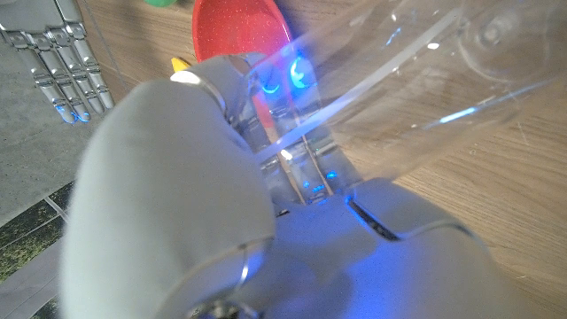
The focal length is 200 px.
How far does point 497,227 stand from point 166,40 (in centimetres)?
58.7

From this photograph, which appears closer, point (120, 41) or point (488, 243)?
point (488, 243)

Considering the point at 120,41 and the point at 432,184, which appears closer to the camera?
the point at 432,184

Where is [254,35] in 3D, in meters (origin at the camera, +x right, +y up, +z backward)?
(-0.034, 0.163, -0.274)

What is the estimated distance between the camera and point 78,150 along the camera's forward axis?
783 millimetres

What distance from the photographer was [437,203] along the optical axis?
260mm

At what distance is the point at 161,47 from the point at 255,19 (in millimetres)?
271

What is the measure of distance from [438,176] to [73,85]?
0.52m

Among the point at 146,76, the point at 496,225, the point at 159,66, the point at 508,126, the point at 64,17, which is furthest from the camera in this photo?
the point at 146,76

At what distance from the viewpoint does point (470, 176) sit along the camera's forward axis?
8.83 inches

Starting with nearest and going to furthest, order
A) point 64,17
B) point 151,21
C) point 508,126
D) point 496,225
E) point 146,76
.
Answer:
1. point 508,126
2. point 496,225
3. point 64,17
4. point 151,21
5. point 146,76

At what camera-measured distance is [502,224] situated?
0.23 meters

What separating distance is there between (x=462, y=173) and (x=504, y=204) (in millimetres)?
51

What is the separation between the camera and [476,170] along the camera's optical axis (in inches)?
8.60

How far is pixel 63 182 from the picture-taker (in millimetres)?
773

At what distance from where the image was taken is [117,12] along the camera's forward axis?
44.3cm

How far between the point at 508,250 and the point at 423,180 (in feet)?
0.40

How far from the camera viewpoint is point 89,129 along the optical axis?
0.79m

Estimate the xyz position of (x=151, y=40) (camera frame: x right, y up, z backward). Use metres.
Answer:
(-0.275, 0.244, -0.426)

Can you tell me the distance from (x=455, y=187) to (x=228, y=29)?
347mm

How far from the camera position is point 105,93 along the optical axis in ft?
1.07

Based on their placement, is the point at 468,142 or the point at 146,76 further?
the point at 146,76

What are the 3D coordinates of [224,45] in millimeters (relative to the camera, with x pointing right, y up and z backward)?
(-78, 156, -285)
